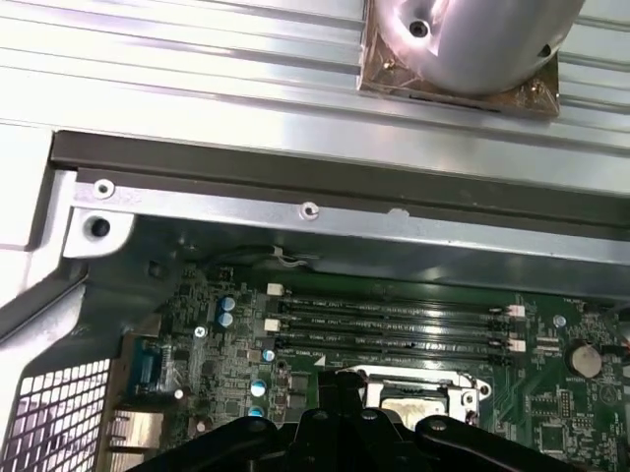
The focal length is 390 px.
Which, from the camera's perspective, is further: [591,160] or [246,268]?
[591,160]

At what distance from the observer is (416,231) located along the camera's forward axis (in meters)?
0.099

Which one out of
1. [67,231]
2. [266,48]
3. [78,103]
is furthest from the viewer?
[266,48]

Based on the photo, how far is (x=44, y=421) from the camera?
139 mm

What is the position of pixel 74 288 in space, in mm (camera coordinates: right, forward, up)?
(-64, 103, -13)

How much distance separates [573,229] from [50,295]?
0.138 m

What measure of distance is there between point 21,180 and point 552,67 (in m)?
0.361

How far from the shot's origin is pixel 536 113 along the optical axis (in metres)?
0.302

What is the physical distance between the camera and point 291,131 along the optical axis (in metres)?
0.290

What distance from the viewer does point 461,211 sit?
0.331ft

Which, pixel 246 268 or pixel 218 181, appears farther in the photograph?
pixel 246 268

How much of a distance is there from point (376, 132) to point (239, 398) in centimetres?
20.9

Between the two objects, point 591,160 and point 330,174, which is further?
point 591,160

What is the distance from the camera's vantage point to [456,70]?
11.06 inches

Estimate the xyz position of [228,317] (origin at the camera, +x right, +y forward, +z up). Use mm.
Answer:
(-49, 226, -44)

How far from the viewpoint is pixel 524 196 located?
10.2cm

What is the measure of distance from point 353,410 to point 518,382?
0.174 m

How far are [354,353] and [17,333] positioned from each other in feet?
0.580

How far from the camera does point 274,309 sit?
22.0 cm

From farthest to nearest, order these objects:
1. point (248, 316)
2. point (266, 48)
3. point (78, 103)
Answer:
point (266, 48) > point (78, 103) > point (248, 316)

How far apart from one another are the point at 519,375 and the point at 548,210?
0.184 meters

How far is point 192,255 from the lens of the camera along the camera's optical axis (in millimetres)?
197

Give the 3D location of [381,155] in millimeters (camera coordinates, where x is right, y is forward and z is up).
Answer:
(52, 293, 64)
